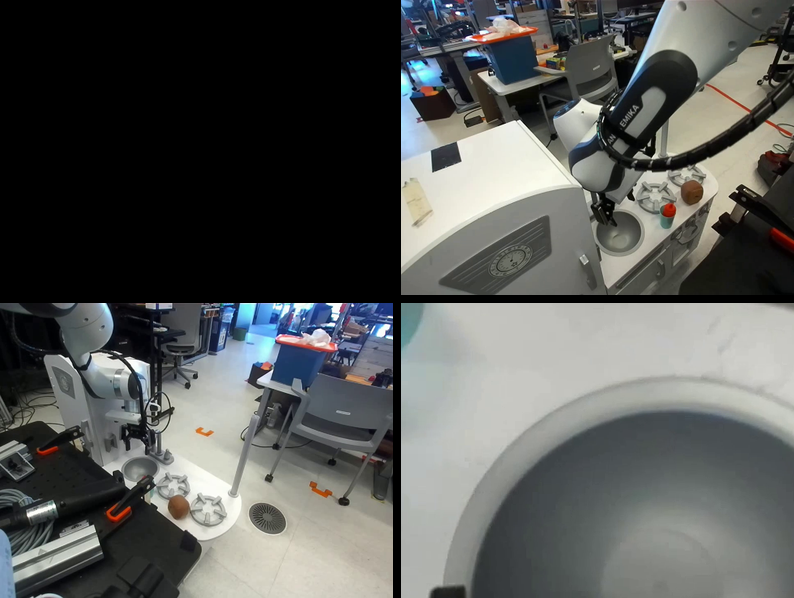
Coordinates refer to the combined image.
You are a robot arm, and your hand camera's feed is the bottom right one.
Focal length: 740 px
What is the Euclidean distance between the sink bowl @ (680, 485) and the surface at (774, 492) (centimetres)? Looks like 3.7 centimetres.
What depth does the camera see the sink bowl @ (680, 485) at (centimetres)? Looks like 30.4 centimetres.
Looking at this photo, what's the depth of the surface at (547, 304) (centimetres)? Maybe 28.8 centimetres.
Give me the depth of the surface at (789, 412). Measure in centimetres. About 27.8 centimetres.
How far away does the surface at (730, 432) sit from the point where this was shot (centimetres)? About 28.6 centimetres from the camera.
